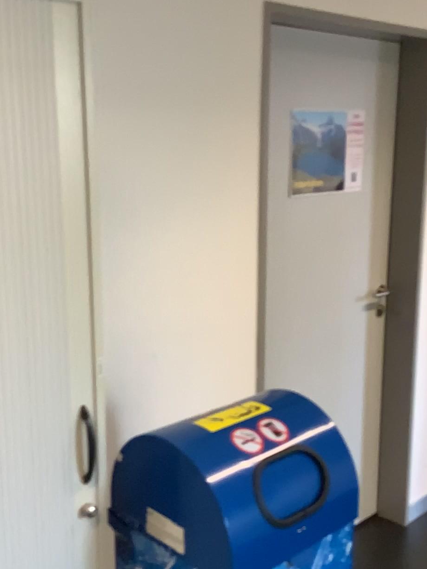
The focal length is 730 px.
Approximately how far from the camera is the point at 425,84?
2.82 meters

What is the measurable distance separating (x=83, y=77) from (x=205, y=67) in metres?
0.41

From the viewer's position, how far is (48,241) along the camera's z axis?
125 cm

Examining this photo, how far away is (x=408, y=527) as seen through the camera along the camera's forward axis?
3.13m

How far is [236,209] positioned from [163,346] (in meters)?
0.47

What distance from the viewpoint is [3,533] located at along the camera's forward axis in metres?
1.27

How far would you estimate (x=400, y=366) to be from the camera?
310cm

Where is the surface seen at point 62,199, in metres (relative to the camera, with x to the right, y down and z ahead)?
(-0.26, -0.15, 1.25)

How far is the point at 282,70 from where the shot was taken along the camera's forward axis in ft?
7.83

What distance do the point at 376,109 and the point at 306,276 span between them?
73 centimetres

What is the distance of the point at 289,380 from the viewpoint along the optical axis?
8.88ft

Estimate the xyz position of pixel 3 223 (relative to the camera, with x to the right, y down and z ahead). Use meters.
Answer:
(-0.34, -0.10, 1.18)

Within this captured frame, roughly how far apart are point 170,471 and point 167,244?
76cm

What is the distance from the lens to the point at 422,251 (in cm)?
298

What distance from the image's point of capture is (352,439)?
10.2 feet

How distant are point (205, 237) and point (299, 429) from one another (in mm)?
756

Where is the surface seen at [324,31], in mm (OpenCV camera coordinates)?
(378, -862, 2489)
